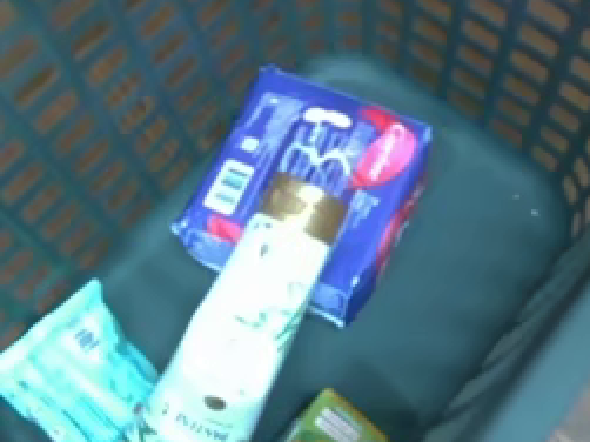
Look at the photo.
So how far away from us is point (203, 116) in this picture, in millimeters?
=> 483
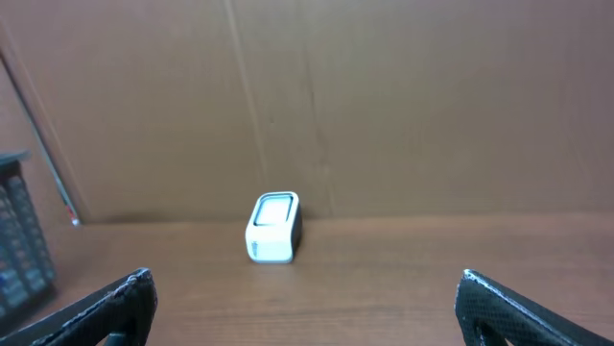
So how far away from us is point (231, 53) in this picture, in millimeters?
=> 638
